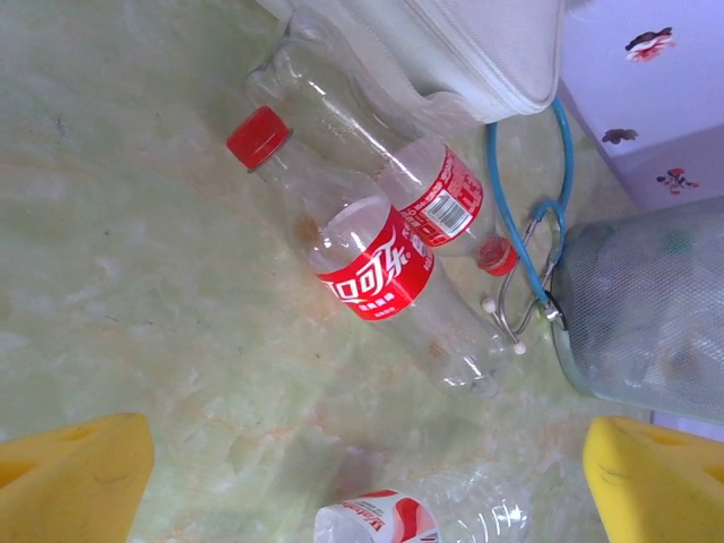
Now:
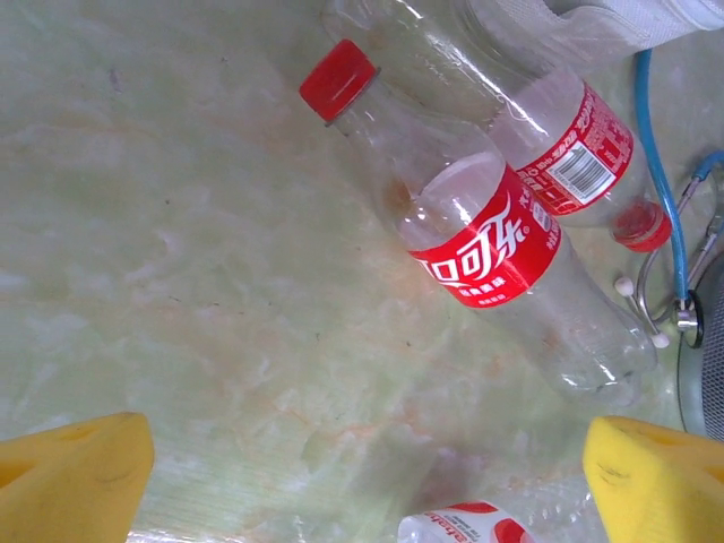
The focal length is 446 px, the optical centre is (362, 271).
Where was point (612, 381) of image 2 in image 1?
[479, 376]
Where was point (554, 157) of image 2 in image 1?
[427, 201]
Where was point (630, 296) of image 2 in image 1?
[494, 313]
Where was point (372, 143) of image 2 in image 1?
[287, 187]
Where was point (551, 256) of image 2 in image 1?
[427, 275]
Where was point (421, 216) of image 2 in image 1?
[327, 245]
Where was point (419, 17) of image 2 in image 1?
[322, 93]
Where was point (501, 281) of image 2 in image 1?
[391, 296]
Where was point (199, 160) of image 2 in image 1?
[136, 197]
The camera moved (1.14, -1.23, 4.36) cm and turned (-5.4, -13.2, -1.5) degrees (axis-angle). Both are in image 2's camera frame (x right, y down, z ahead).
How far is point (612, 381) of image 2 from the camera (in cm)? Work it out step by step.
Match in image 1: (479, 376)
Lens distortion: small
Without the rotation = (479, 376) rotated by (5.4, 13.2, 1.5) degrees = (592, 345)
Shift in y = 345 - 381 = -36 px
Pixels from centre = 345 - 271 = 74 px
Depth = (focal length * move down - pixels from centre * move ahead) / shift = (446 * (-1.23) - 74 * 4.36) / (-36) = (-548.58 - 322.64) / (-36) = -871.22 / (-36) = 24.2 cm
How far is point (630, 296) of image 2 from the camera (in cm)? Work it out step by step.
Match in image 1: (494, 313)
Lens distortion: small
Without the rotation = (494, 313) rotated by (5.4, 13.2, 1.5) degrees = (615, 278)
Shift in y = 278 - 296 = -18 px
Pixels from centre = 278 - 271 = 7 px
Depth = (focal length * move down - pixels from centre * move ahead) / shift = (446 * (-1.23) - 7 * 4.36) / (-18) = (-548.58 - 30.52) / (-18) = -579.1 / (-18) = 32.2 cm
